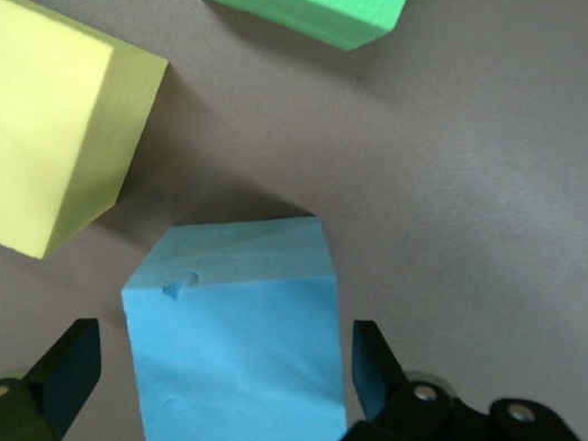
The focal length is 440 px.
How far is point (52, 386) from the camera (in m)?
0.12
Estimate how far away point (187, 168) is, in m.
0.17
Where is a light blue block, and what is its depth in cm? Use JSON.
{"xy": [233, 322], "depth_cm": 11.9}
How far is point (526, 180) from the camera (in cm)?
17.0
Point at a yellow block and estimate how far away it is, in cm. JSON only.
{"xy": [20, 105], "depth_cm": 11.2}
